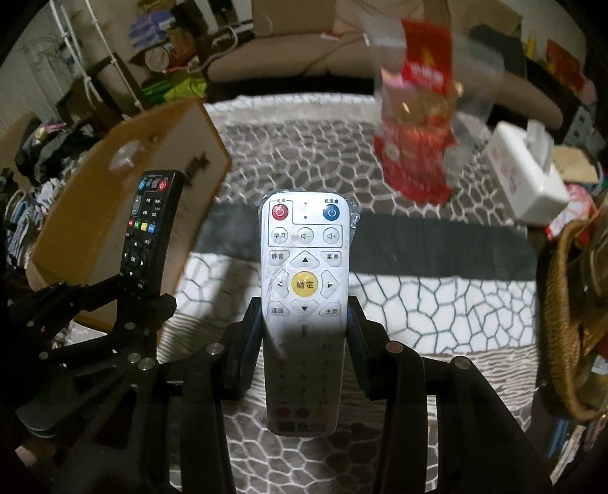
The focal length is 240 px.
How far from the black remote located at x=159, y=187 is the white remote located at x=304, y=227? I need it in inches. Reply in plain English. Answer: The distance is about 4.8 inches.
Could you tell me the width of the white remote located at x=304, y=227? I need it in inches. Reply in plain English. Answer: 1.6 inches, roughly.
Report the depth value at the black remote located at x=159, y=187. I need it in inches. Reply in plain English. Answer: That's 5.9 inches.
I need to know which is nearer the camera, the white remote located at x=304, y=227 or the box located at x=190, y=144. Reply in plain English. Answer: The white remote is closer to the camera.
